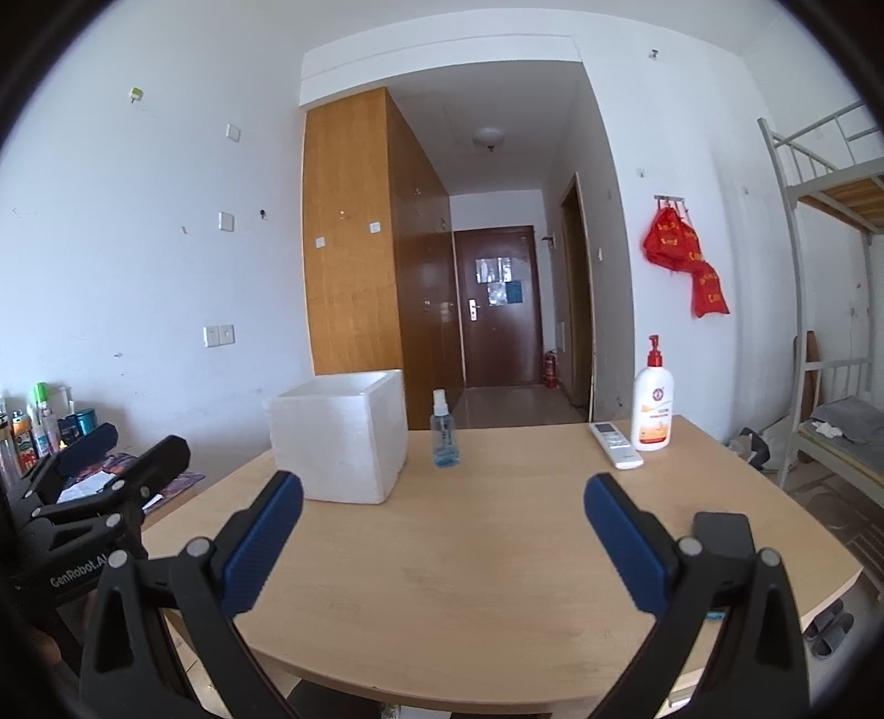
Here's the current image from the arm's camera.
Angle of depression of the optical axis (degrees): 8 degrees
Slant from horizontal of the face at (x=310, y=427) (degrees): 90 degrees
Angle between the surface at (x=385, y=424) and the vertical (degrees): 2 degrees
